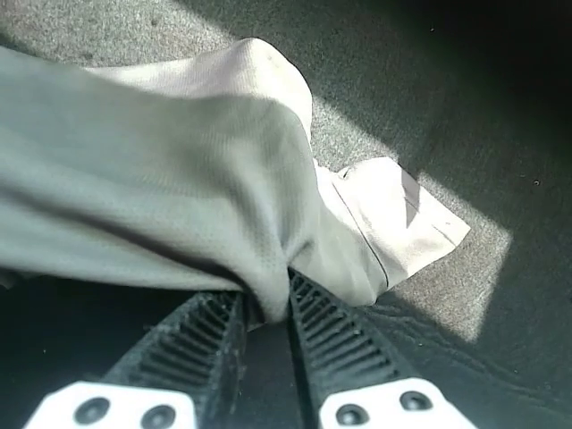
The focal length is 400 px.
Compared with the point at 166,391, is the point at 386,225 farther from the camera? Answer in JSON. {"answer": true}
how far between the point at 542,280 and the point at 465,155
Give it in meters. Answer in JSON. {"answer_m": 0.125}
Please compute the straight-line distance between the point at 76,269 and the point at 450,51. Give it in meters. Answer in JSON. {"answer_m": 0.287}
